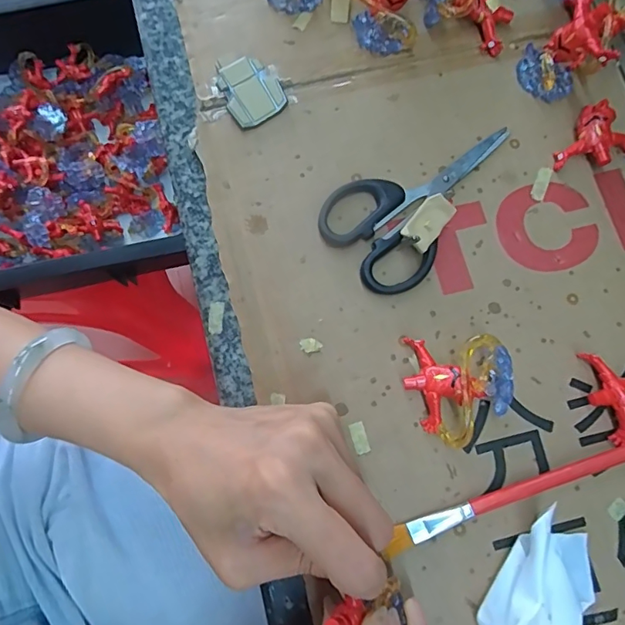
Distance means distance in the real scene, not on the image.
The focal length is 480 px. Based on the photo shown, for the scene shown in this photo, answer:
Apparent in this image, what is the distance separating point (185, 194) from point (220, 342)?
0.094 m

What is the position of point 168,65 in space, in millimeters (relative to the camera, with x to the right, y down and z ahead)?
(-93, -160, 309)

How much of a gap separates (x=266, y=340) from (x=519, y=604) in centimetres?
17.4

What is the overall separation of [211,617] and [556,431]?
0.233 metres

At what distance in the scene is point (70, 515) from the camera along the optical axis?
1.069 feet

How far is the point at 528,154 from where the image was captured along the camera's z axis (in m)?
0.288

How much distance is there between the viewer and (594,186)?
28.5cm

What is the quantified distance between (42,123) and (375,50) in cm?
39.2

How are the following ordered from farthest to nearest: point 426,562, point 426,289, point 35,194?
1. point 35,194
2. point 426,289
3. point 426,562

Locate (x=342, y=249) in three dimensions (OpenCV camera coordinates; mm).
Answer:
(17, -36, 271)

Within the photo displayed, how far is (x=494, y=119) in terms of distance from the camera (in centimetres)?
28.9

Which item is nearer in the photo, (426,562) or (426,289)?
(426,562)

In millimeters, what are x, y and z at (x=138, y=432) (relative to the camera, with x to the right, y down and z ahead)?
(-82, 57, 226)

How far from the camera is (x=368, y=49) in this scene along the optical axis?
0.295m

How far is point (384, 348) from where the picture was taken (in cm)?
26.1

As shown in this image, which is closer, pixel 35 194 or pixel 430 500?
pixel 430 500

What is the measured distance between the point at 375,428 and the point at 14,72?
0.589 meters

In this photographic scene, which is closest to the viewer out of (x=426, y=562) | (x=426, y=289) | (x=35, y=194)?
(x=426, y=562)

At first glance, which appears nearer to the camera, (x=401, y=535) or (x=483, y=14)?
(x=401, y=535)

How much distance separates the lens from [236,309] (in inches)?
10.44

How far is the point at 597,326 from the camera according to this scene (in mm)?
266

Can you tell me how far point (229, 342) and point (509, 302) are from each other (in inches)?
6.25

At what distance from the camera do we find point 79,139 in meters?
0.537
